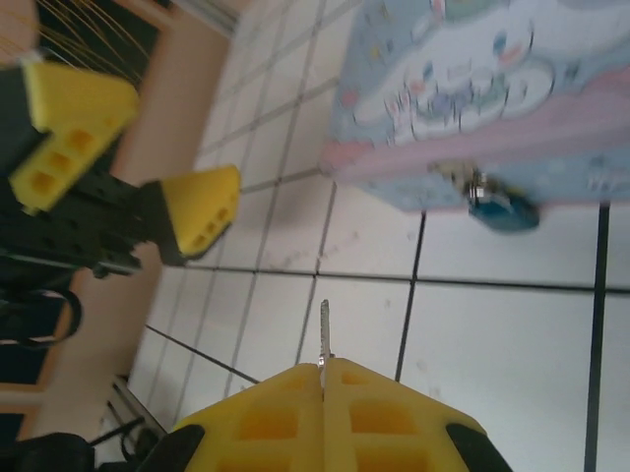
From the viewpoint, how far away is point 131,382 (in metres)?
0.598

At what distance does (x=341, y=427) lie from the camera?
0.205ft

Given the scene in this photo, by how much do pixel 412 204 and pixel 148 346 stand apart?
0.501 meters

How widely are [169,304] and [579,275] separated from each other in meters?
0.520

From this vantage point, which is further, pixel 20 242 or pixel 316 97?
pixel 316 97

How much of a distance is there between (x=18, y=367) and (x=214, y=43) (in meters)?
0.677

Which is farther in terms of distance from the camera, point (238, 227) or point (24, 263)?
point (238, 227)

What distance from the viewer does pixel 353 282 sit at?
0.286 m

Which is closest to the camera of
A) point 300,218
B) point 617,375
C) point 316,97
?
point 617,375

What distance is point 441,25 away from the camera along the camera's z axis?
0.604 feet

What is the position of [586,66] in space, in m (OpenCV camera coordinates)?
(0.088, -0.057, 0.125)

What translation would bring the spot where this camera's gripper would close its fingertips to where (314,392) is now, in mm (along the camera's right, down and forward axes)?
(-2, -5, -19)

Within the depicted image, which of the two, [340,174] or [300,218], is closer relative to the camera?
[340,174]

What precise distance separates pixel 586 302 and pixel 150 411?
0.517m

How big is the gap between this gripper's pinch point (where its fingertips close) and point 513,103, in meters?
0.121

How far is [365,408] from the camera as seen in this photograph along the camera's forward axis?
7.0 centimetres

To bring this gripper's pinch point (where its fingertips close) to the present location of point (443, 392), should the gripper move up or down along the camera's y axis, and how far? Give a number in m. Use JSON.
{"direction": "down", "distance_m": 0.048}

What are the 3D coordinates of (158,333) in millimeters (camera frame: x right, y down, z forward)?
(-229, 138, 570)

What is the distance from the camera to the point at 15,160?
0.468 ft

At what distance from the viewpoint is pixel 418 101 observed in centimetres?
18.1

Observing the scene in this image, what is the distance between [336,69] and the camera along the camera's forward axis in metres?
0.400

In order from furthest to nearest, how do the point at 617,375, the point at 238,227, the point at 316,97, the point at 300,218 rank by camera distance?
the point at 238,227, the point at 316,97, the point at 300,218, the point at 617,375

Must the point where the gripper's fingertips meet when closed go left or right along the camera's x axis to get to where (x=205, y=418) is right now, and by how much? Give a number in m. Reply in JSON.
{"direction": "left", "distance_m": 0.021}

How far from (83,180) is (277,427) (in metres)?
0.211

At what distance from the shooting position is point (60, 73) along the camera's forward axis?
0.498 ft

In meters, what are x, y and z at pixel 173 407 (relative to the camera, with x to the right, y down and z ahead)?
(-0.166, 0.198, 0.455)

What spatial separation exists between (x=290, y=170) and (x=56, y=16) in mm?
542
